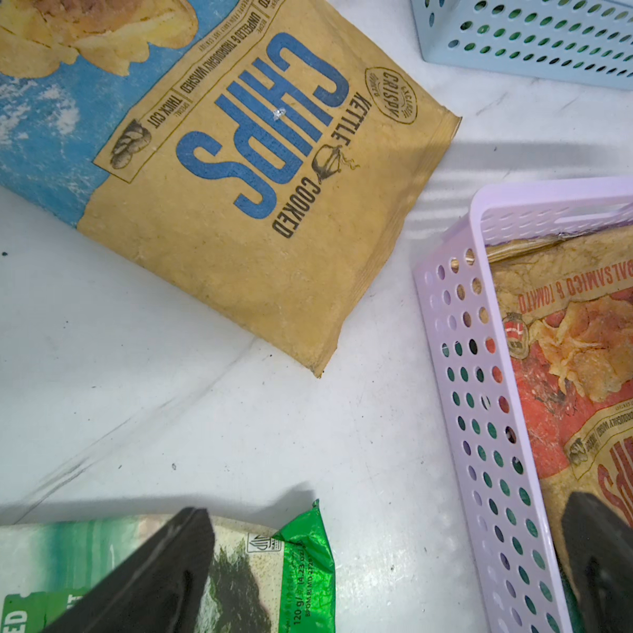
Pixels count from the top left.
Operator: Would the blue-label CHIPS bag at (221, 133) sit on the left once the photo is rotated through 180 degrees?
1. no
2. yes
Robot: 1. no
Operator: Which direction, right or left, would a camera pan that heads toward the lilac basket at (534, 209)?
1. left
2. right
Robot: 2. right
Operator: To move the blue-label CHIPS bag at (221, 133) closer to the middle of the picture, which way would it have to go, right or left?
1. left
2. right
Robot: 2. right
